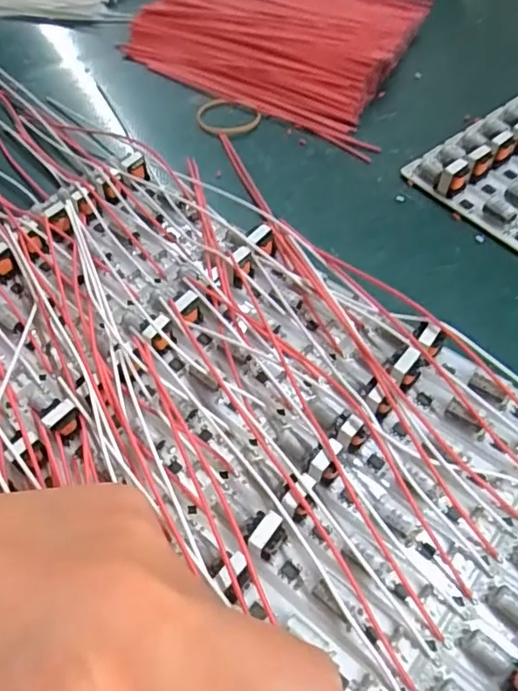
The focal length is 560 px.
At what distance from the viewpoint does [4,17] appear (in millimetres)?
354

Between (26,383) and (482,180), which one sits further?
(482,180)

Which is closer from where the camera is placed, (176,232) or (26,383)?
(26,383)

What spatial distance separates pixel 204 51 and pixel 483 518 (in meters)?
0.281

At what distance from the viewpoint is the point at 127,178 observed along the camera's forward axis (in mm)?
248

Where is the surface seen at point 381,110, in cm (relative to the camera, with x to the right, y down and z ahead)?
(6.1, -11.9, 29.4)

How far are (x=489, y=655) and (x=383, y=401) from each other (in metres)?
0.076

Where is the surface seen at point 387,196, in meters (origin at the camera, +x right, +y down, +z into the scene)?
(0.057, -0.067, 0.260)

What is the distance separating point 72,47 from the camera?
13.47 inches

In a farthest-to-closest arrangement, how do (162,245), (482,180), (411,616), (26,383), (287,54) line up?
(287,54) → (482,180) → (162,245) → (26,383) → (411,616)

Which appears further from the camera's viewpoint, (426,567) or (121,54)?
(121,54)

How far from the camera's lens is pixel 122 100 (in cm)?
32.0

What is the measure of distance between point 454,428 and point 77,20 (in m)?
0.327

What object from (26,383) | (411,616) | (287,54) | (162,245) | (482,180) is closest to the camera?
(411,616)

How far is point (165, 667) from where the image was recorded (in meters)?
0.097

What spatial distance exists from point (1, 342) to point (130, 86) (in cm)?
19.0

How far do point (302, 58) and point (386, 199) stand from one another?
0.104 metres

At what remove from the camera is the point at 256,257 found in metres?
0.228

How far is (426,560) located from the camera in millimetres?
169

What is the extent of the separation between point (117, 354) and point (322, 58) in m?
0.205

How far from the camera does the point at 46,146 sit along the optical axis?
27.8 cm

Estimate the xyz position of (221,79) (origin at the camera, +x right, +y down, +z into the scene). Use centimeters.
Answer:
(-2.1, -14.6, 31.4)

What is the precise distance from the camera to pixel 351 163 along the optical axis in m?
0.273
